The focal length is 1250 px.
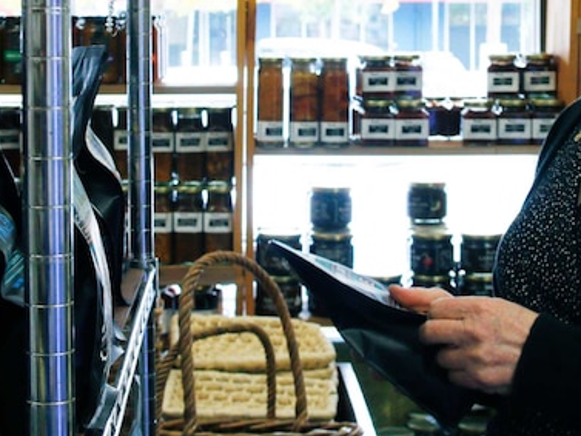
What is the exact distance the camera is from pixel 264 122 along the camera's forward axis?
3.46m

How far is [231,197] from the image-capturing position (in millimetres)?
3464

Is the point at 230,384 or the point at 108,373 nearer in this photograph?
the point at 108,373

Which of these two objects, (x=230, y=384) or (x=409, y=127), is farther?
(x=409, y=127)

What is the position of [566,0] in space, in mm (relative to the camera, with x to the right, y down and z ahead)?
(786, -619, 3535)

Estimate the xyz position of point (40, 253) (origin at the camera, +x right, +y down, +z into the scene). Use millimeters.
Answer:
(-175, 25, 876)

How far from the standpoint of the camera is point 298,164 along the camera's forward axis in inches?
154

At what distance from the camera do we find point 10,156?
3096 millimetres

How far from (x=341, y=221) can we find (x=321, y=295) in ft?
7.00

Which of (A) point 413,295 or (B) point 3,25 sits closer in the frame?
(A) point 413,295

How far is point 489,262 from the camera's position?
3444mm

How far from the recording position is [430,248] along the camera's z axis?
3.47 m

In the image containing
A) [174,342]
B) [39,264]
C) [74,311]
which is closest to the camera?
[39,264]

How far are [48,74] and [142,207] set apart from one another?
84cm

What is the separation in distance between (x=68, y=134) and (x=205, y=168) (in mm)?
2580

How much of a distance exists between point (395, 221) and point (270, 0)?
0.81m

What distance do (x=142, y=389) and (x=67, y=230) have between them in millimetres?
918

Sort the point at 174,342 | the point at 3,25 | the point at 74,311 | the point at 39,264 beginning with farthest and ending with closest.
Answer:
1. the point at 3,25
2. the point at 174,342
3. the point at 74,311
4. the point at 39,264

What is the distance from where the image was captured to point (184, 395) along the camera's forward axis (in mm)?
2102

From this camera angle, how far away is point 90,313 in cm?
105

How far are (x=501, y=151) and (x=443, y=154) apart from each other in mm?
166

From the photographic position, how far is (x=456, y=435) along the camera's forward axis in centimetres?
336

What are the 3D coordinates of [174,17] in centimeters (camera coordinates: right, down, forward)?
(-37, -64, 393)
